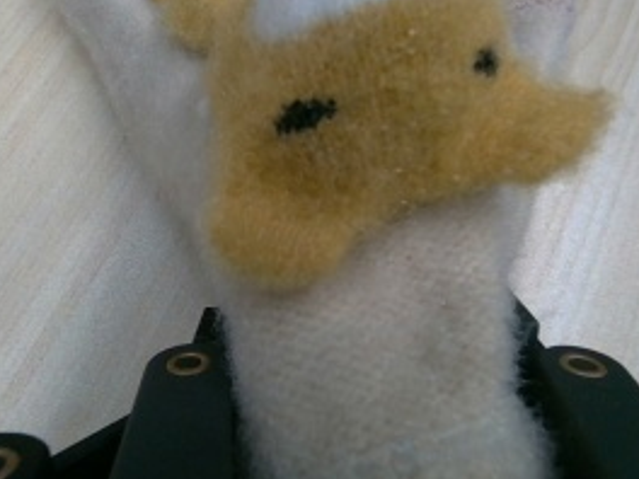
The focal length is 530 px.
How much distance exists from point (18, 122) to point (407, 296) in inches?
4.14

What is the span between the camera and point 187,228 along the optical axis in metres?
0.118

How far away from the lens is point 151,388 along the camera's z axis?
7.1 cm

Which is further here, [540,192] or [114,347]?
[540,192]

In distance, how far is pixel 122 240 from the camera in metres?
0.116

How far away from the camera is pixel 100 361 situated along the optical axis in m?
0.108

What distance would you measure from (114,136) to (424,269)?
8.8 centimetres

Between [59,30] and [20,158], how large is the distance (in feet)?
0.119

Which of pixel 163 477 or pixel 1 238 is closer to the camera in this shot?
pixel 163 477

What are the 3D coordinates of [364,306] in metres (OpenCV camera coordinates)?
(0.006, 0.008, 0.067)

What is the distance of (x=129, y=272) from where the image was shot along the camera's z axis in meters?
0.114

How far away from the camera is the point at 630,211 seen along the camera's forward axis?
0.131m

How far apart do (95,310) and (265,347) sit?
0.059 m

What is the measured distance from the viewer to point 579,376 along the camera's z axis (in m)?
0.073

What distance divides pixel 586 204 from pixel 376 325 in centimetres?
8.9

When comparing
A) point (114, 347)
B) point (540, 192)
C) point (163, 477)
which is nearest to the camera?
point (163, 477)

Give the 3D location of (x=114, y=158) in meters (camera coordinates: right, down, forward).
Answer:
(-0.048, -0.019, 0.122)

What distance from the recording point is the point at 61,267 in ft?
0.371

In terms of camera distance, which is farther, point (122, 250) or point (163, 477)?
point (122, 250)

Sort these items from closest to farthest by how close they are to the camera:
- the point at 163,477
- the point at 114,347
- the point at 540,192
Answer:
the point at 163,477 → the point at 114,347 → the point at 540,192

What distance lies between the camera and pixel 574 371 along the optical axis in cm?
7.5

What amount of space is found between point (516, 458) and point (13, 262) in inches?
4.13

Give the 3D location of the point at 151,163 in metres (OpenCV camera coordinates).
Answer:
(-0.038, -0.017, 0.117)
